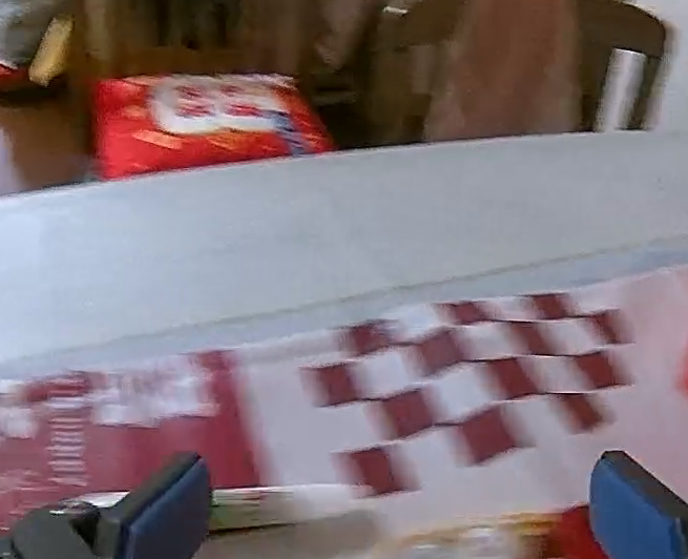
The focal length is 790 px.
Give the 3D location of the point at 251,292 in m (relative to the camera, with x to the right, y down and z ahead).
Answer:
(-0.059, 0.008, 0.502)

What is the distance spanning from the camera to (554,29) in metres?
1.04

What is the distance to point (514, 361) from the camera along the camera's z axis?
0.45 metres

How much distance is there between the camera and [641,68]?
1095 millimetres

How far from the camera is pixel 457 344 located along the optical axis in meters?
0.45

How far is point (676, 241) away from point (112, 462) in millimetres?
453

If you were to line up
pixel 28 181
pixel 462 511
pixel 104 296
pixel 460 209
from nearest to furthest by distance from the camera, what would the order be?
pixel 462 511
pixel 104 296
pixel 460 209
pixel 28 181

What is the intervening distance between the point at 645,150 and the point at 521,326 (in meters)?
0.33

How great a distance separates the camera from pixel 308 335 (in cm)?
47.2

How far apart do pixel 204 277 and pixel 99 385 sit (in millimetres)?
113

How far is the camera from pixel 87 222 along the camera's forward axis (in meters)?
0.55

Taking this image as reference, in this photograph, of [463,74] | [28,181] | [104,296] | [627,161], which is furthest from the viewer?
[28,181]

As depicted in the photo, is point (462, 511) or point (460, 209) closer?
point (462, 511)

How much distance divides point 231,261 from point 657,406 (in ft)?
0.95

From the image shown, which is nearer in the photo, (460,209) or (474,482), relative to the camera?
(474,482)

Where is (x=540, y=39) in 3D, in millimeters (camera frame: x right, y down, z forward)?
(272, -337, 1045)

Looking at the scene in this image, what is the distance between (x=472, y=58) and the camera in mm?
1037

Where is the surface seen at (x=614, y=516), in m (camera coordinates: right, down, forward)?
(0.046, 0.041, 0.125)

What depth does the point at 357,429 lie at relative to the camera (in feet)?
1.36

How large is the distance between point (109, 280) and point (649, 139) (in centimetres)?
53.0

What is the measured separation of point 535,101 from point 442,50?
0.509 ft

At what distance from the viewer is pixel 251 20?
1.73m

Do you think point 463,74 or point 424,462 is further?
point 463,74
